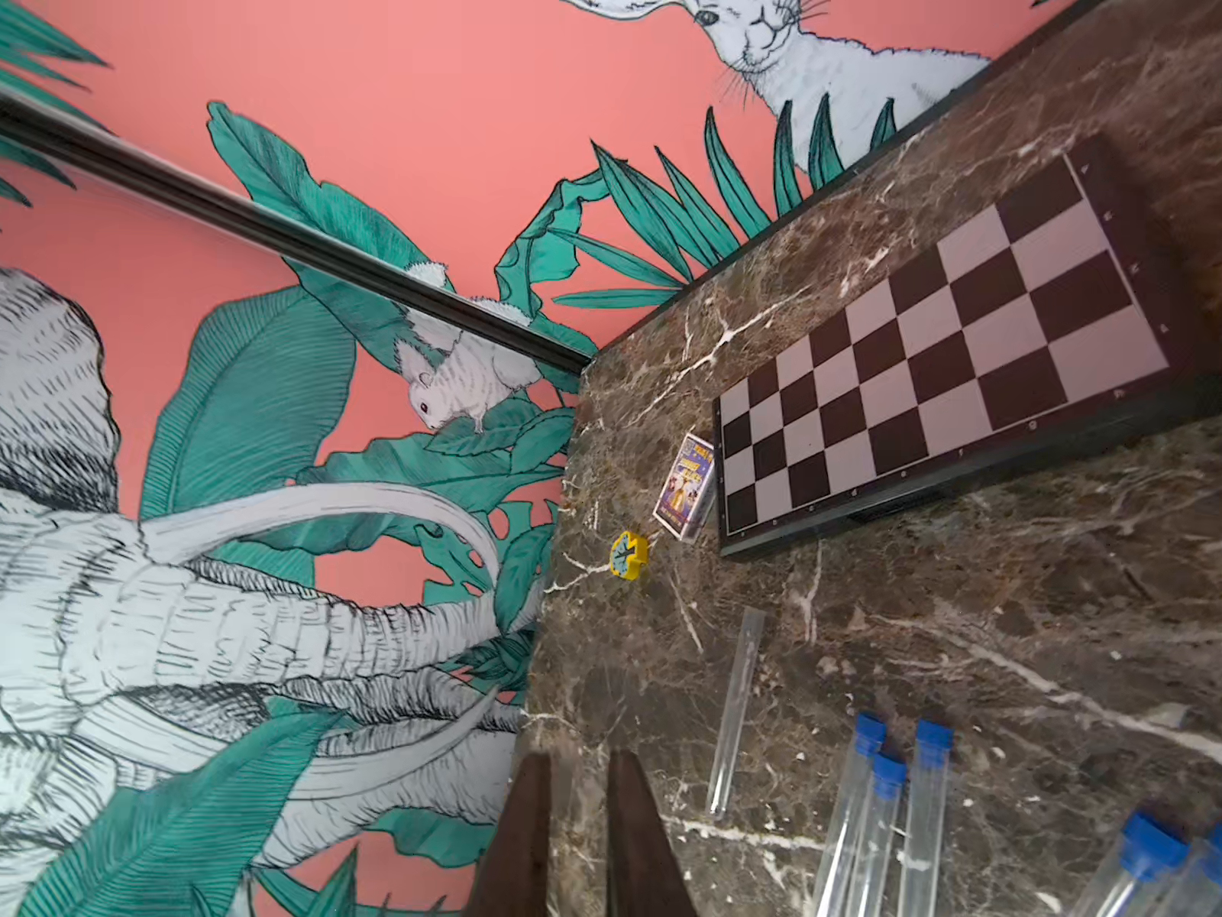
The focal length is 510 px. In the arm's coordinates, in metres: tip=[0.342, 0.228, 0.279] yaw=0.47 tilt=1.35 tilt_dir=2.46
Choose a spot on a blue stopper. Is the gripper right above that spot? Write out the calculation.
Blue stopper: at (1156, 851)
Spot straight below the gripper: (1189, 830)
Gap right in the image ≈ -0.010 m
Gap up in the image ≈ -0.006 m
Image right, in the arm's axes = (cos(yaw), sin(yaw)) = (cos(0.47), sin(0.47)) = (0.892, 0.453)
Image up, in the arm's axes = (-sin(yaw), cos(yaw)) = (-0.453, 0.892)
Move = gap right · image right + gap up · image up = -0.010 · (0.892, 0.453) + (-0.006) · (-0.453, 0.892) = (-0.006, -0.010) m
Target = tip + move = (0.342, 0.228) + (-0.006, -0.010) = (0.336, 0.218) m
Length of the move = √((-0.006)² + (-0.010)²) = 0.012 m
Lined up (within 0.02 m)? 0.012 < 0.02, so yes
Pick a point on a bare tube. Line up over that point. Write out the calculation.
Bare tube: at (738, 689)
Spot straight below the gripper: (1189, 830)
Gap right in the image ≈ -0.210 m
Gap up in the image ≈ 0.095 m
Image right, in the arm's axes = (cos(yaw), sin(yaw)) = (cos(0.47), sin(0.47)) = (0.892, 0.453)
Image up, in the arm's axes = (-sin(yaw), cos(yaw)) = (-0.453, 0.892)
Move = gap right · image right + gap up · image up = -0.210 · (0.892, 0.453) + 0.095 · (-0.453, 0.892) = (-0.230, -0.010) m
Target = tip + move = (0.342, 0.228) + (-0.230, -0.010) = (0.112, 0.218) m
Length of the move = √((-0.230)² + (-0.010)²) = 0.230 m
Lined up already (within 0.02 m)? 0.230 ≥ 0.02, so no
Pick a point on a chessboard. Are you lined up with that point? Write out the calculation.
Chessboard: at (1029, 348)
Spot straight below the gripper: (1189, 830)
Gap right in the image ≈ 0.049 m, after correcting for the viewing angle (in raw pixels, the point is left of the landing spot)
Gap up in the image ≈ 0.187 m
Image right, in the arm's axes = (cos(yaw), sin(yaw)) = (cos(0.47), sin(0.47)) = (0.892, 0.453)
Image up, in the arm's axes = (-sin(yaw), cos(yaw)) = (-0.453, 0.892)
Move = gap right · image right + gap up · image up = 0.049 · (0.892, 0.453) + 0.187 · (-0.453, 0.892) = (-0.041, 0.189) m
Target = tip + move = (0.342, 0.228) + (-0.041, 0.189) = (0.301, 0.417) m
Length of the move = √((-0.041)² + 0.189²) = 0.193 m
Lined up (within 0.02 m)? 0.193 ≥ 0.02, so no
